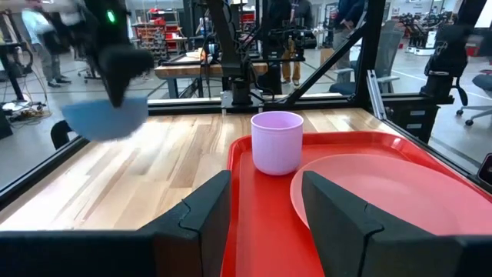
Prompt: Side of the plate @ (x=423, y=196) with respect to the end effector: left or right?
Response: Right.

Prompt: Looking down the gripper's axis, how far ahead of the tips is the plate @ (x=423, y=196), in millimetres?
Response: 212 mm.

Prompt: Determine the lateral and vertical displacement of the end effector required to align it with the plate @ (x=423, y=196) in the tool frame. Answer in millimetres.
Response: 243 mm to the right, then 143 mm down.

